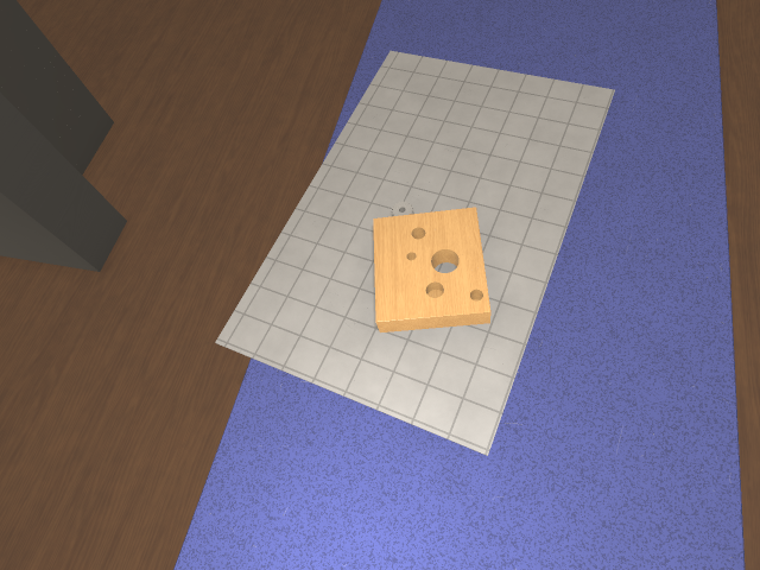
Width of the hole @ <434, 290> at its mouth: 1 inch
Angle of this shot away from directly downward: 29 degrees
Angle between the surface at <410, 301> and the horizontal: 0 degrees
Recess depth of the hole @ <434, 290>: 1 inch
